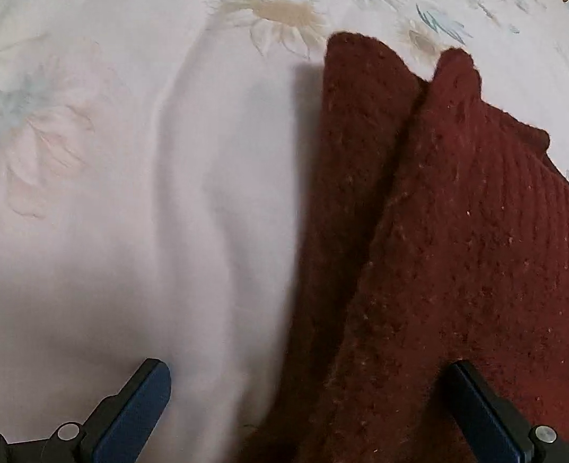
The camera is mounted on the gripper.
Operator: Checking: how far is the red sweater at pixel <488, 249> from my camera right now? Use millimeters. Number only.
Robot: 116
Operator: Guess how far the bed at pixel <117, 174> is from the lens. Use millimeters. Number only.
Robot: 108
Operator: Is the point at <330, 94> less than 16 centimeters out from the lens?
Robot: Yes.
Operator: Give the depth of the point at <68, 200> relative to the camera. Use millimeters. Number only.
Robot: 99
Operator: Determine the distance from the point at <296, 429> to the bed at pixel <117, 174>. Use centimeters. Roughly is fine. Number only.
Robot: 11
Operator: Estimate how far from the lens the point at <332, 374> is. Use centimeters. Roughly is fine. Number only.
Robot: 9
